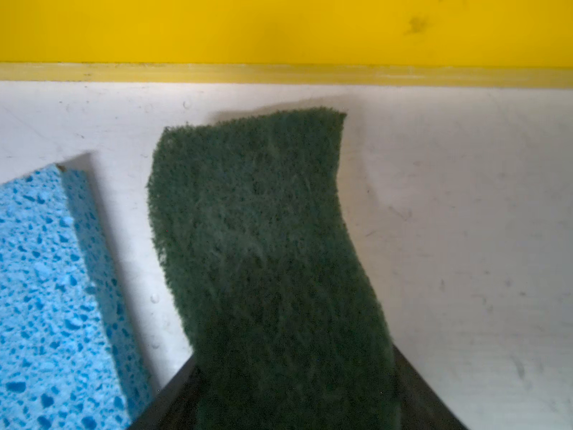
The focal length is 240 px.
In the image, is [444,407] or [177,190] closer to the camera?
[444,407]

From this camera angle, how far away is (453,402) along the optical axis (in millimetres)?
93

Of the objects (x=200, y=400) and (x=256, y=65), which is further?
(x=256, y=65)

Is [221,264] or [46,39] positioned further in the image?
[46,39]

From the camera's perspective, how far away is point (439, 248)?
0.319 feet

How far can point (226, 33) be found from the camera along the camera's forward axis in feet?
0.327

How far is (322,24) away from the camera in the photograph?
97mm

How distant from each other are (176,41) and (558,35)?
0.152m

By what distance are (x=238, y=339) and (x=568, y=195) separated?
14.0cm

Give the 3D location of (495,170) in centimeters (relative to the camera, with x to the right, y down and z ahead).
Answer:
(8.8, -1.7, 9.7)

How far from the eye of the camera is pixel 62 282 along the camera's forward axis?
3.73 inches

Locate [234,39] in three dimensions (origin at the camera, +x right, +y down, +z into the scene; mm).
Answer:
(-21, -67, 99)

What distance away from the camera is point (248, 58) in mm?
99

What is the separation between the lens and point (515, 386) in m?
0.091

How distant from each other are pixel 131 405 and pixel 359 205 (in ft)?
0.362

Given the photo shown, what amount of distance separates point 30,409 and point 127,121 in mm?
108

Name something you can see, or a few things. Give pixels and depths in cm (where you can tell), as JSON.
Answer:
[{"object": "light blue sponge", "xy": [29, 297], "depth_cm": 9.6}, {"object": "shelf", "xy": [289, 29], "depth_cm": 9.8}, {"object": "worktop", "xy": [476, 223], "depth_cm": 9.7}, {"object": "dark-green wavy sponge", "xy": [263, 242]}]

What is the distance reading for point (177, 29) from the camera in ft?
0.333
